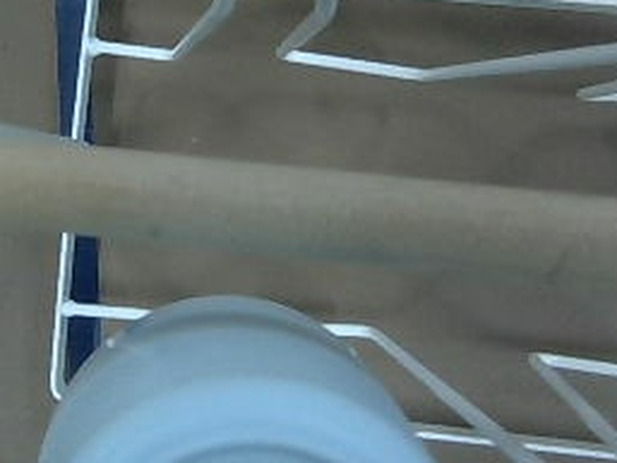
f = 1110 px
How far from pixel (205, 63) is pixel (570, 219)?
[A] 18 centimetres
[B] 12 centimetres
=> [A]
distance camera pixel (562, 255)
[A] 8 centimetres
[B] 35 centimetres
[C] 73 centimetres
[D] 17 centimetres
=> [D]
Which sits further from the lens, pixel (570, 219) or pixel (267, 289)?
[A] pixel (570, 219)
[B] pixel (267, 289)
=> [B]
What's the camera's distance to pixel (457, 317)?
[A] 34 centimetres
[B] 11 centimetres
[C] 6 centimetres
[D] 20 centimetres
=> [A]
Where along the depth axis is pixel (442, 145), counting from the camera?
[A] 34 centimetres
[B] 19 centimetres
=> [A]
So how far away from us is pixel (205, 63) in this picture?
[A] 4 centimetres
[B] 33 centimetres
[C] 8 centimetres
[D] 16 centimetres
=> [B]
